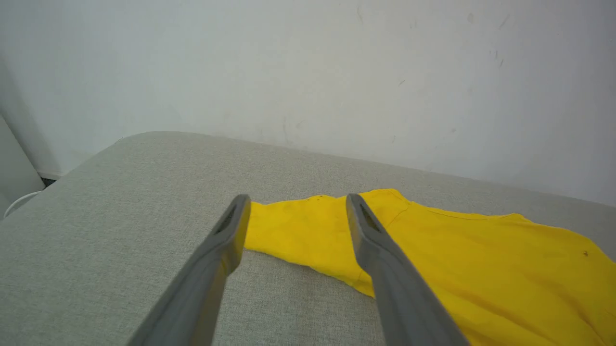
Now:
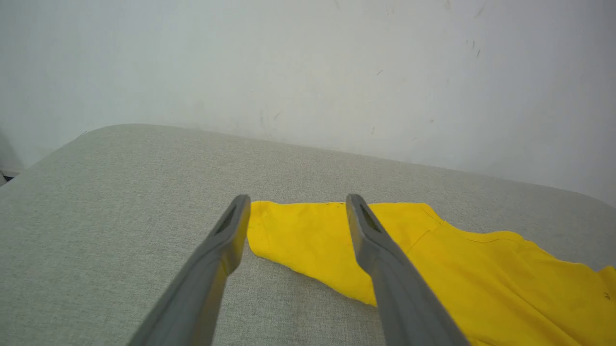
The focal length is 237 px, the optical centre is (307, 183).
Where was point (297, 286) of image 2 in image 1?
[326, 287]
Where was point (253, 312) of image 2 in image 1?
[285, 310]
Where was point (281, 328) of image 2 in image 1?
[312, 327]
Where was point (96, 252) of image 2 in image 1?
[139, 248]
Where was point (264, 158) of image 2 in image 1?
[290, 165]
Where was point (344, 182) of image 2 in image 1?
[367, 190]
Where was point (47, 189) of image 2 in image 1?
[92, 190]
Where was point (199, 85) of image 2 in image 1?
[226, 95]
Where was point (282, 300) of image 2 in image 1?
[312, 300]
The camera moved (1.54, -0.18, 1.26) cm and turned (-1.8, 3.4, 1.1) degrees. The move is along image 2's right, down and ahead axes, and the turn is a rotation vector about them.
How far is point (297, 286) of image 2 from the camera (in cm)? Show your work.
Match in image 1: (326, 287)
Lens distortion: small
Corrected for the turn = (326, 287) rotated by (1.8, -3.4, -1.1) degrees = (314, 278)
Disparity in x = 314 - 297 = 17 px
Pixels from centre = 314 - 307 = 7 px
Depth = (focal length × move right - pixels from centre × move ahead) / disparity = (237 × 1.54 - 7 × 1.26) / 17 = (364.98 - 8.82) / 17 = 356.16 / 17 = 21.0 cm
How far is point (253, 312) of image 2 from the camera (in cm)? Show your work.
Match in image 1: (285, 310)
Lens distortion: small
Corrected for the turn = (285, 310) rotated by (1.8, -3.4, -1.1) degrees = (274, 302)
Disparity in x = 274 - 253 = 21 px
Pixels from centre = 274 - 307 = -33 px
Depth = (focal length × move right - pixels from centre × move ahead) / disparity = (237 × 1.54 - (-33) × 1.26) / 21 = (364.98 - (-41.58)) / 21 = 406.56 / 21 = 19.4 cm
